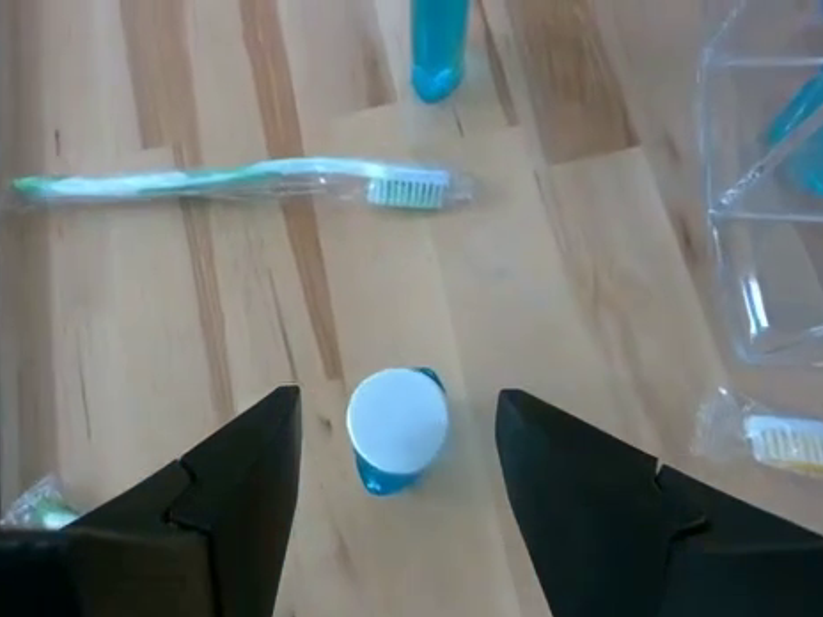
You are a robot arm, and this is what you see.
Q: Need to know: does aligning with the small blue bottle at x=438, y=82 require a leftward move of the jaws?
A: No.
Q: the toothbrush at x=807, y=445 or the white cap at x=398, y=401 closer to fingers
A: The white cap sits closer.
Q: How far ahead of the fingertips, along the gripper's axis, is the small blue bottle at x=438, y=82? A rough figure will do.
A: Approximately 0.16 m.
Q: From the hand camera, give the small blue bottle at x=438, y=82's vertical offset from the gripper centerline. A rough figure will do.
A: The small blue bottle at x=438, y=82 is 0.07 m up.
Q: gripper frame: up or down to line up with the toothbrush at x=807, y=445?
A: You'd move down.
